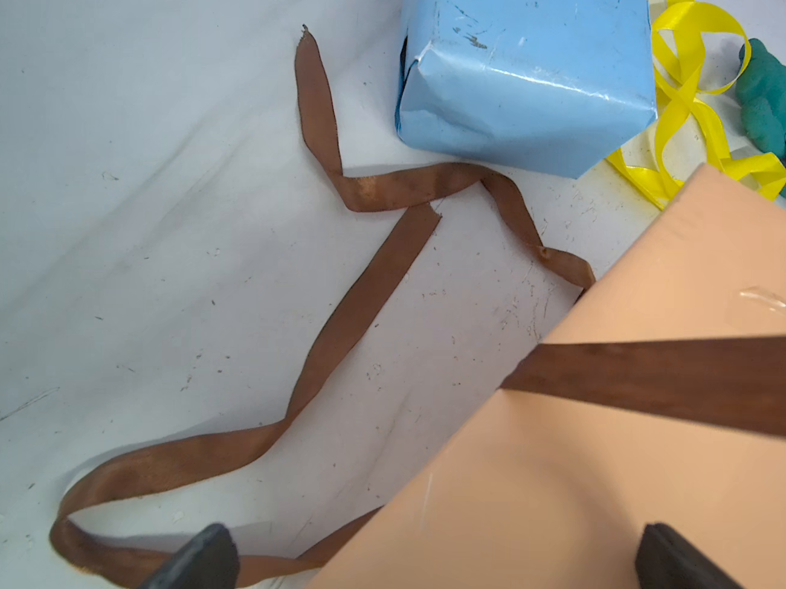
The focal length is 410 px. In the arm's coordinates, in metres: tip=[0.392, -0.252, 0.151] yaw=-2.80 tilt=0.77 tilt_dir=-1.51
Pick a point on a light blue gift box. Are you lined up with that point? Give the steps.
Light blue gift box: at (526, 59)
Spot straight below the gripper: (378, 484)
Error right in the image ~ 0.054 m
Error up in the image ~ 0.191 m
Image right, in the arm's axes = (cos(yaw), sin(yaw)) = (cos(-2.80), sin(-2.80)) = (-0.942, -0.335)
Image up, in the arm's axes = (-sin(yaw), cos(yaw)) = (0.335, -0.942)
Move = error right * image right + error up * image up = 0.054 * (-0.942, -0.335) + 0.191 * (0.335, -0.942) = (0.013, -0.198) m
New position = tip + move = (0.392, -0.252) + (0.013, -0.198) = (0.405, -0.450) m
Distance to move = sqrt(0.013**2 + (-0.198)**2) = 0.198 m
Lined up (within 0.02 m)? 0.198 >= 0.02, so no
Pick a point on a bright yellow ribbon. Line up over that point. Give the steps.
Bright yellow ribbon: at (691, 19)
Spot straight below the gripper: (378, 484)
Error right in the image ~ 0.241 m
Error up in the image ~ 0.337 m
Image right, in the arm's axes = (cos(yaw), sin(yaw)) = (cos(-2.80), sin(-2.80)) = (-0.942, -0.335)
Image up, in the arm's axes = (-sin(yaw), cos(yaw)) = (0.335, -0.942)
Move = error right * image right + error up * image up = 0.241 * (-0.942, -0.335) + 0.337 * (0.335, -0.942) = (-0.114, -0.398) m
New position = tip + move = (0.392, -0.252) + (-0.114, -0.398) = (0.278, -0.650) m
Distance to move = sqrt((-0.114)**2 + (-0.398)**2) = 0.414 m
Lined up before the move (within 0.02 m)? 0.414 >= 0.02, so no
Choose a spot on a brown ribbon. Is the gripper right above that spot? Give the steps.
Brown ribbon: at (171, 464)
Spot straight below the gripper: (378, 484)
Error right in the image ~ -0.099 m
Error up in the image ~ 0.011 m
Image right, in the arm's axes = (cos(yaw), sin(yaw)) = (cos(-2.80), sin(-2.80)) = (-0.942, -0.335)
Image up, in the arm's axes = (-sin(yaw), cos(yaw)) = (0.335, -0.942)
Move = error right * image right + error up * image up = -0.099 * (-0.942, -0.335) + 0.011 * (0.335, -0.942) = (0.097, 0.023) m
New position = tip + move = (0.392, -0.252) + (0.097, 0.023) = (0.489, -0.229) m
Distance to move = sqrt(0.097**2 + 0.023**2) = 0.100 m
Lined up (within 0.02 m)? 0.100 >= 0.02, so no
